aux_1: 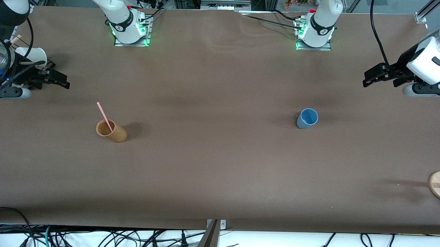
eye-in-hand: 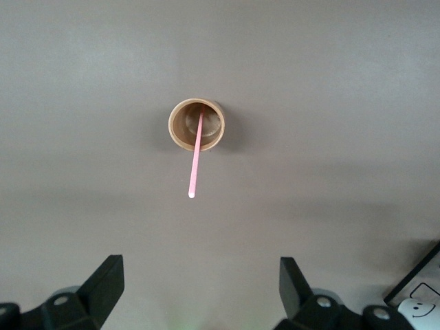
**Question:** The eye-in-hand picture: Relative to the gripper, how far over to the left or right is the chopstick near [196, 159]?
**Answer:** That's 24 millimeters left.

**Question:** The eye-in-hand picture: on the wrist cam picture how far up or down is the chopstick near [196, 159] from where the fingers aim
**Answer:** It's 42 millimeters up.

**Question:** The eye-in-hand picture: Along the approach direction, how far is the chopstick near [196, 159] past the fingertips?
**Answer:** Approximately 232 millimeters.

